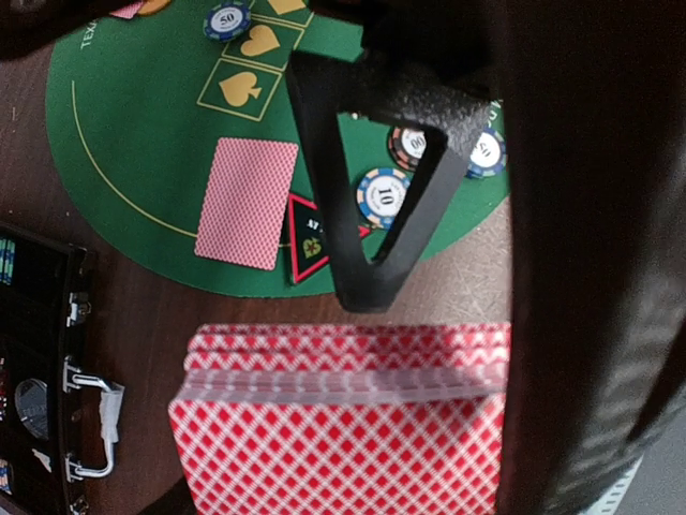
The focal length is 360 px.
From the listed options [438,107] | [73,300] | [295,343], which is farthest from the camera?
[73,300]

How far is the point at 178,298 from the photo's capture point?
0.247 metres

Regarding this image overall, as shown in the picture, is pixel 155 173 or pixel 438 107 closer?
pixel 438 107

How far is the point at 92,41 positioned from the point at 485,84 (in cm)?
35.5

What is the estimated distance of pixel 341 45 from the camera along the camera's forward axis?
246mm

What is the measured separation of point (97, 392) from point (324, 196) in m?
0.290

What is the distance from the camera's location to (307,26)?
24.4cm

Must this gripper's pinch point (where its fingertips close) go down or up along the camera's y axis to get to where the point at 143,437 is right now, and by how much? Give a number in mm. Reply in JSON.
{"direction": "down", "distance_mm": 90}

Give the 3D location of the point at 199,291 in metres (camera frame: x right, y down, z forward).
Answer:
(-0.111, 0.017, 0.248)

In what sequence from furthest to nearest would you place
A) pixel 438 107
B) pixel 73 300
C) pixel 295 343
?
pixel 73 300
pixel 438 107
pixel 295 343

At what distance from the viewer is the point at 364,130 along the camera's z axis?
248 millimetres

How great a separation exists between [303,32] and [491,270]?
0.238 meters

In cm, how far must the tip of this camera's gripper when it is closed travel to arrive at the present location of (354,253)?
5.8

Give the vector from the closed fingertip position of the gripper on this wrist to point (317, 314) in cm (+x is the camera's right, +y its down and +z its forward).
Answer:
(-2.5, -2.0, 16.0)

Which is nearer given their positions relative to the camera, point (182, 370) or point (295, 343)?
point (295, 343)

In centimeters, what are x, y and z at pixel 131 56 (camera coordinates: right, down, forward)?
(-19.2, -18.4, 23.6)

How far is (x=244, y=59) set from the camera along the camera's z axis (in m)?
0.242

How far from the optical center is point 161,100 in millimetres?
240

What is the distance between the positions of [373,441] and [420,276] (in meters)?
0.210

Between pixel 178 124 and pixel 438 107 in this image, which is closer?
pixel 438 107

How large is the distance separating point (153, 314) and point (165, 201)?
0.284 feet

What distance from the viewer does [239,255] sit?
9.46 inches

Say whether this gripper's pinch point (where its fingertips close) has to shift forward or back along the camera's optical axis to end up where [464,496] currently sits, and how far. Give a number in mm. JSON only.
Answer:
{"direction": "back", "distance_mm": 37}

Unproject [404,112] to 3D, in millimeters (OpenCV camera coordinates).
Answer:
(15, -46, 98)

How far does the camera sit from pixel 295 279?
23.9 centimetres

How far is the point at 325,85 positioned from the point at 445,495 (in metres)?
0.101

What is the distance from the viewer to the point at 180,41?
0.783 ft
